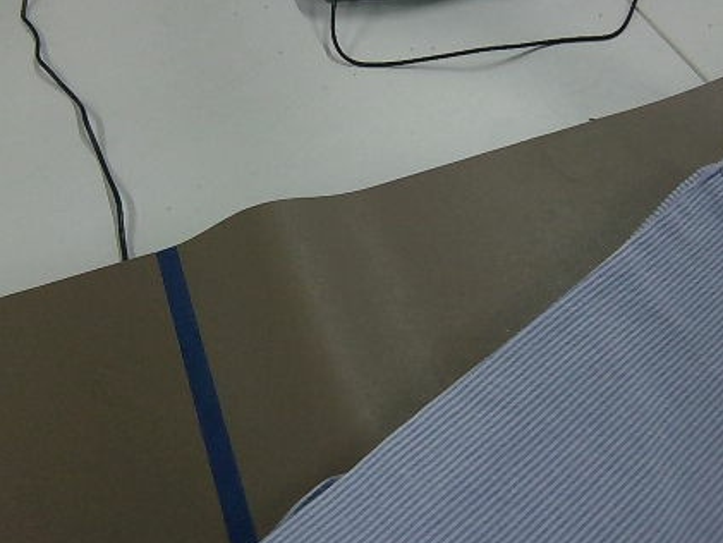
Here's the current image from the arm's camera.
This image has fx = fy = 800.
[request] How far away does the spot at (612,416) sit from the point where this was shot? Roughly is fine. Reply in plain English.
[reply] The distance between the lens and the spot at (612,416) is 32 centimetres.
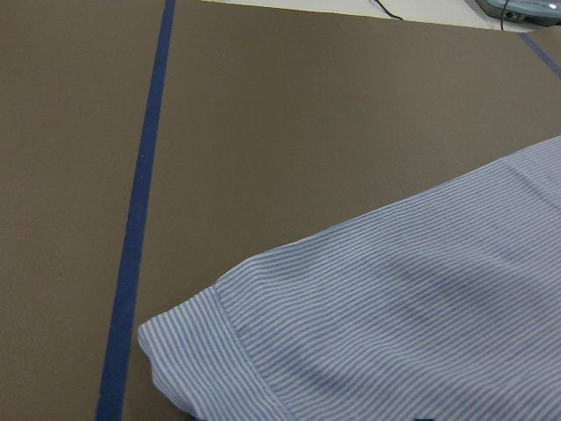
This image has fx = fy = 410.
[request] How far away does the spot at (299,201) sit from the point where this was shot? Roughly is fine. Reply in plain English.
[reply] The distance between the lens and the spot at (299,201) is 25 centimetres.
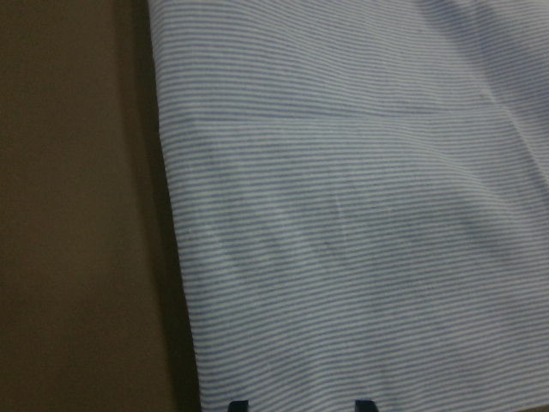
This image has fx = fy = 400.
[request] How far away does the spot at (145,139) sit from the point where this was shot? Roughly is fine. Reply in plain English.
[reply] The distance between the lens and the spot at (145,139) is 17 centimetres.
